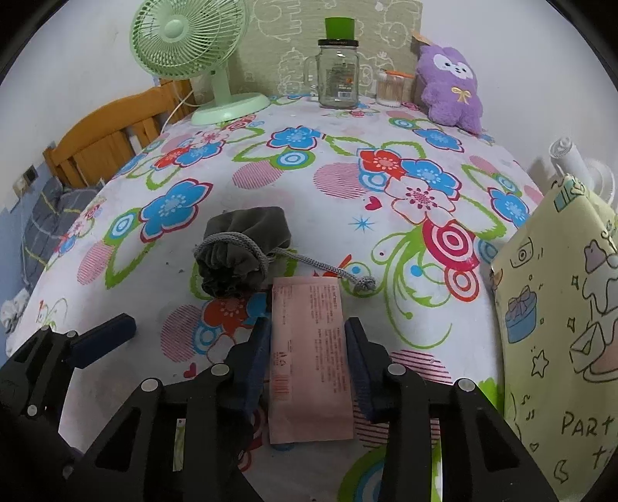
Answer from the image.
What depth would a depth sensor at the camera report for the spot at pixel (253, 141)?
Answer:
0.286 meters
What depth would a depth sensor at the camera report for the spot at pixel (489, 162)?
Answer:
0.254 meters
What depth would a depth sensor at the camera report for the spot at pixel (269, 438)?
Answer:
0.094 meters
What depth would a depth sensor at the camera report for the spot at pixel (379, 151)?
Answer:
0.253 meters
